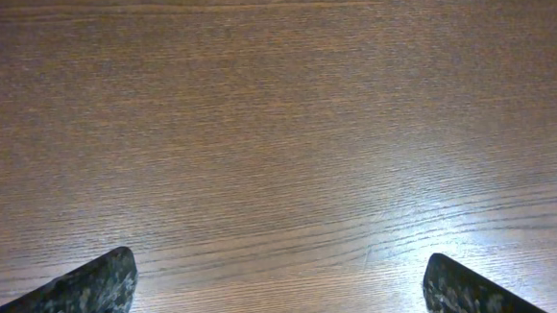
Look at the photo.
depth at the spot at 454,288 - 8.0 centimetres.
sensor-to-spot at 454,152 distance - 20.3 centimetres.
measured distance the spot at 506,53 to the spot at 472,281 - 17.5 centimetres.
